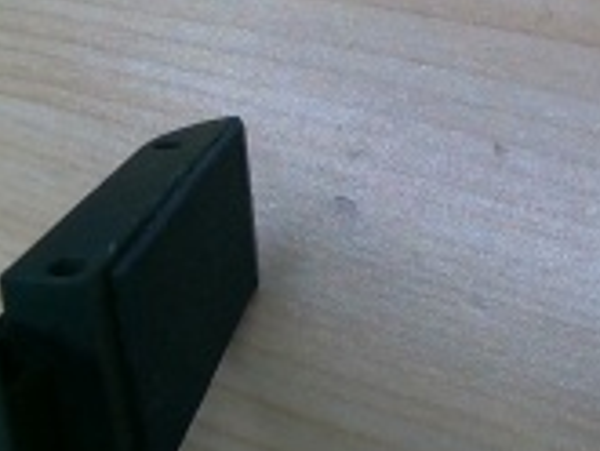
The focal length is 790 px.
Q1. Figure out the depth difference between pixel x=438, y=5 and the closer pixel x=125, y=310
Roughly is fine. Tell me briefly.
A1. Around 0.05 m deeper.

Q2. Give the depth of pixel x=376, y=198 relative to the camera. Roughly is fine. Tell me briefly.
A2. Around 0.11 m.

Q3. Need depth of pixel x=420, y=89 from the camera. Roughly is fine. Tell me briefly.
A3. Looks like 0.12 m.

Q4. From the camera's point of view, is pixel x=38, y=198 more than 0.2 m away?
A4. No.

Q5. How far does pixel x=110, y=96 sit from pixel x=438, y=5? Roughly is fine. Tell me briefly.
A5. About 0.05 m, straight-line.

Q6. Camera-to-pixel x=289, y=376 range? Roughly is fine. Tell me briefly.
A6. Looks like 0.11 m.

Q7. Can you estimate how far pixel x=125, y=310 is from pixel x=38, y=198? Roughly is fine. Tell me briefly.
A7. approx 0.06 m

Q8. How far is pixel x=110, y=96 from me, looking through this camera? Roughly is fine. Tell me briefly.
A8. It's 0.13 m away.

